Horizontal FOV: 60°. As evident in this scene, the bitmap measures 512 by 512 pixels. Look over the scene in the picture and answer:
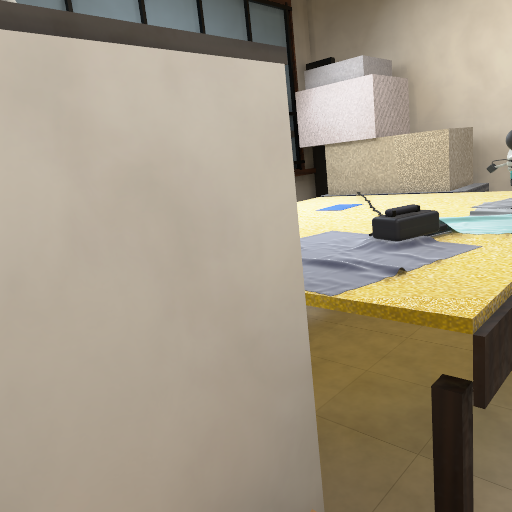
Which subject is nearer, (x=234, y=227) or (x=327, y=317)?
(x=234, y=227)

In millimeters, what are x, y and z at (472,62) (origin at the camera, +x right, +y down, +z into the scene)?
(1559, -1393, 3193)

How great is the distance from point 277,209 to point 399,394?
1.409 meters

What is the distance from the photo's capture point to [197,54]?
67.9 cm

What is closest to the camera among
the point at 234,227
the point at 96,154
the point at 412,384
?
the point at 96,154

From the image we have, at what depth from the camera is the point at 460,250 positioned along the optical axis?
1.258 m

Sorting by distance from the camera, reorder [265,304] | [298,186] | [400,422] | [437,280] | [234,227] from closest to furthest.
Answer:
[234,227] → [265,304] → [437,280] → [400,422] → [298,186]

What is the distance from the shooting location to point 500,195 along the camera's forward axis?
230.1cm

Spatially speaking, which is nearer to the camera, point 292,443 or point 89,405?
point 89,405

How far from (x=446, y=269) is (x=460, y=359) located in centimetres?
128.9

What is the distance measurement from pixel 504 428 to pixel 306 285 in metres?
1.107

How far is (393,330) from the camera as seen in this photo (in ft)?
8.515

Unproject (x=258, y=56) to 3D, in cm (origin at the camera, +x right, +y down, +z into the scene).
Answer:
(0.4, -34.8, 77.4)

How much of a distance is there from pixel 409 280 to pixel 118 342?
69.6 cm

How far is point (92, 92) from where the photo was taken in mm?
563

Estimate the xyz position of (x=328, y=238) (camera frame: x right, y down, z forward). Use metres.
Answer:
(0.270, -0.065, 1.652)

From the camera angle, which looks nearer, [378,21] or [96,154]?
[96,154]

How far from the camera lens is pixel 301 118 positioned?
3.549 m

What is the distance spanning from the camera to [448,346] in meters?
2.317

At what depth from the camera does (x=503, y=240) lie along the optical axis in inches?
52.11

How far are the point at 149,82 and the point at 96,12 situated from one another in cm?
241.5

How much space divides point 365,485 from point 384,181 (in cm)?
226.8

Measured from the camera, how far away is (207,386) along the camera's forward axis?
2.422 ft
